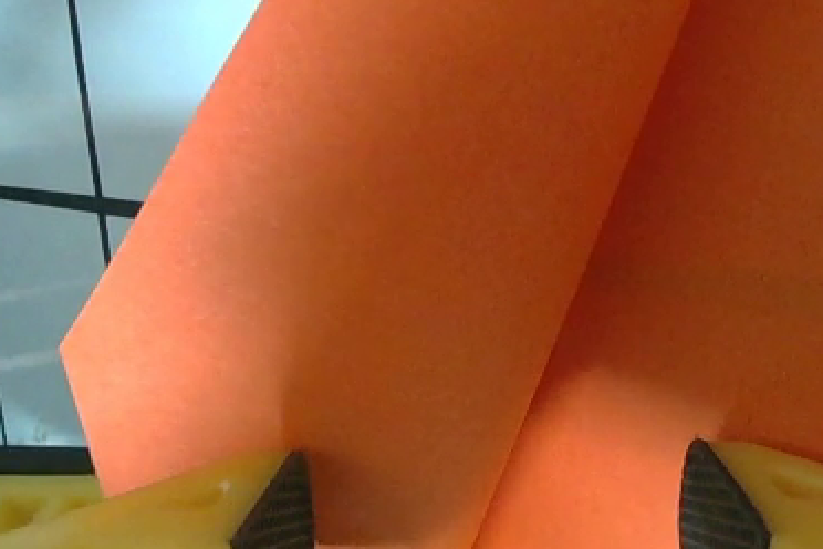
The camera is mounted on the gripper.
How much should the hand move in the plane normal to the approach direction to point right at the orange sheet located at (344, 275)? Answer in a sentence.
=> Centering the claw on the orange sheet located at (344, 275) means moving it 0.017 metres to the left and 0.020 metres up.
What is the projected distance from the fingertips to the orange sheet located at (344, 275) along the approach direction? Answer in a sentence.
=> The forward offset of the orange sheet located at (344, 275) from the gripper's fingertips along the gripper's axis is 0.011 metres.
